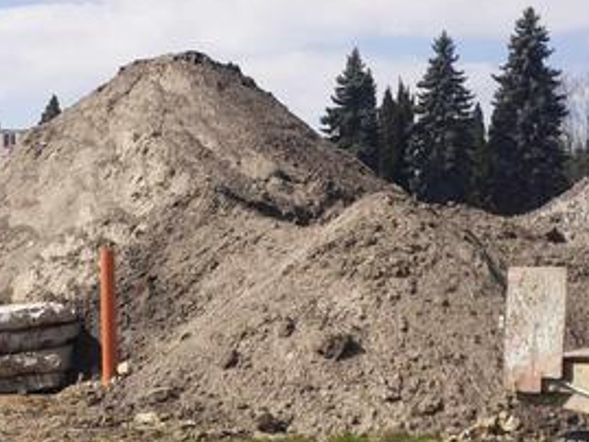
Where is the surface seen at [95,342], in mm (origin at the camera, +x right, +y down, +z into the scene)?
(-2274, 1383, 14132)

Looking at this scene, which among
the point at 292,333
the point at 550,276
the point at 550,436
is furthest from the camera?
the point at 292,333

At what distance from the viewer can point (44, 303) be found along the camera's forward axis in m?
14.1

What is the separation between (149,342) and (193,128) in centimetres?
516

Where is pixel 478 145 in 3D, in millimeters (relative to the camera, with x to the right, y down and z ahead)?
(8077, -3275, 56529)

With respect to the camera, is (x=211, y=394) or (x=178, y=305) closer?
(x=211, y=394)

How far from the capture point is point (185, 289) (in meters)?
14.7

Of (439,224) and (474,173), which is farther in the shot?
(474,173)

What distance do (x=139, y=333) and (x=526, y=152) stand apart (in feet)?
144

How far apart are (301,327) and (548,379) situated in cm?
648

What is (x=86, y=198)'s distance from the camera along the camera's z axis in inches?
662

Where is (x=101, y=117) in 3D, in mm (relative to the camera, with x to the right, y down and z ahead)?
(-2888, -1551, 18807)

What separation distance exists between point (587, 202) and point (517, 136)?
22.0 metres

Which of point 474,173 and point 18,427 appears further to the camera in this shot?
point 474,173

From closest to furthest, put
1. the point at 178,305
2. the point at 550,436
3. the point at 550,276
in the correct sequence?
the point at 550,276 < the point at 550,436 < the point at 178,305

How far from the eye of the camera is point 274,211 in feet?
55.0

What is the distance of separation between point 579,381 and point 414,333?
20.0ft

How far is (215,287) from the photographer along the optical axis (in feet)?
47.8

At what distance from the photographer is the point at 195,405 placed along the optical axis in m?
11.3

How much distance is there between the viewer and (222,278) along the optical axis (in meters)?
14.7

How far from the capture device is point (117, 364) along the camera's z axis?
13.1m

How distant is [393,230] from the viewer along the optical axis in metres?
13.4

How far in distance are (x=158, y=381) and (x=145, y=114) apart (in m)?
7.25
